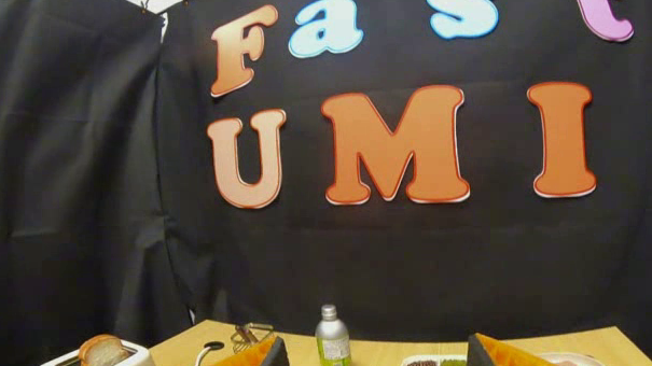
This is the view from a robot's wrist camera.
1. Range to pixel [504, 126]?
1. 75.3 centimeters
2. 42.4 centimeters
1
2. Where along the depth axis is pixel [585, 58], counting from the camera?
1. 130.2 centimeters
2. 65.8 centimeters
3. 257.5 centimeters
2
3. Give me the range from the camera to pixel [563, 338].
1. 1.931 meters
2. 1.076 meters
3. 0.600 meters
3
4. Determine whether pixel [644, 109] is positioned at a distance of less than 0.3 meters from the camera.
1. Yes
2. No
2
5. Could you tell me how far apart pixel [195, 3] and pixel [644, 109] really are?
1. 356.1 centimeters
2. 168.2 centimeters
2
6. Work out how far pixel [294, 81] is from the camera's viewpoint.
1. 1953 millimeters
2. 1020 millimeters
2
